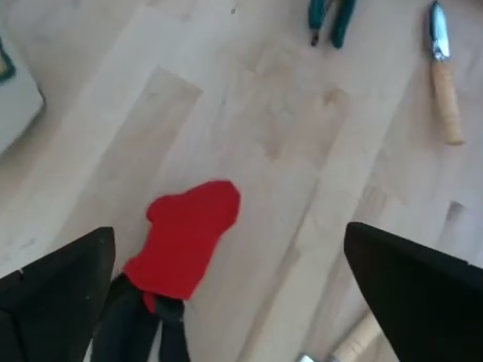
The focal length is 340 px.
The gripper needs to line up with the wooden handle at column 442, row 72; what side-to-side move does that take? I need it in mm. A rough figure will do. right by 254 millimeters
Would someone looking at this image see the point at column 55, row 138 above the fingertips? yes
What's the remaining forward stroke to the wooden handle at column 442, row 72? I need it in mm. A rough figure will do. about 281 millimeters
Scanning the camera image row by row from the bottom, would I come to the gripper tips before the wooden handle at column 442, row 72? yes
